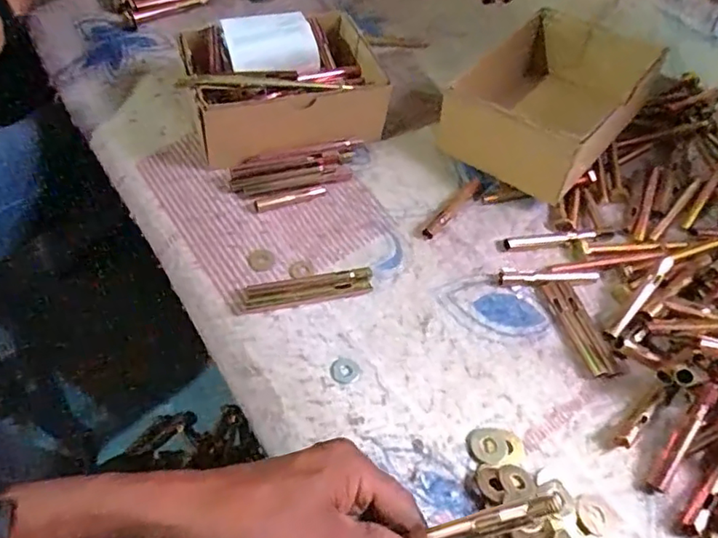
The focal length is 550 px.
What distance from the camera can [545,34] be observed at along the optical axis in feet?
1.885

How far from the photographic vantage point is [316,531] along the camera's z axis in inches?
10.83

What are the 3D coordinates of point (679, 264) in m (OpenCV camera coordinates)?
(0.269, -0.005, 0.490)

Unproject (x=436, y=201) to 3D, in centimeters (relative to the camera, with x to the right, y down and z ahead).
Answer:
(7.1, -6.4, 52.2)

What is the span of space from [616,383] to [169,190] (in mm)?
405

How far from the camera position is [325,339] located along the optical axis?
433 millimetres

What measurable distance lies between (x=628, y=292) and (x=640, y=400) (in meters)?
0.096

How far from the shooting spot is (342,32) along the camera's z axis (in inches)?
21.99

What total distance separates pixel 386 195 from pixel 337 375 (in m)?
0.185

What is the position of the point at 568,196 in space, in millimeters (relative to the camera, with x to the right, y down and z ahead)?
(198, -70, 539)

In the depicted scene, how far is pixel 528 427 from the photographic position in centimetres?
41.4

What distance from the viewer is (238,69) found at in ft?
1.630

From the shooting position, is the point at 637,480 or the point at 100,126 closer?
the point at 637,480

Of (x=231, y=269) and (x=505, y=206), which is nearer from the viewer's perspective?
(x=231, y=269)

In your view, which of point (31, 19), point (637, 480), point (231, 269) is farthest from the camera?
point (31, 19)

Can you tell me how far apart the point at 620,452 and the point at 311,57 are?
0.422 m

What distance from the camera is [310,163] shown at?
510 mm

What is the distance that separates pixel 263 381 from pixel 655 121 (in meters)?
0.487

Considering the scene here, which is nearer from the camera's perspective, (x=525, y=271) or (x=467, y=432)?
(x=467, y=432)

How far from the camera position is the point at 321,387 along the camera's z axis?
40.8 centimetres

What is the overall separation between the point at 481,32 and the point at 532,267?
43.3 centimetres

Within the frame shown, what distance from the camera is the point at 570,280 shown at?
489 mm

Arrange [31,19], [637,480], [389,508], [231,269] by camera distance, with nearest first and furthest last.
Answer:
[389,508] → [637,480] → [231,269] → [31,19]
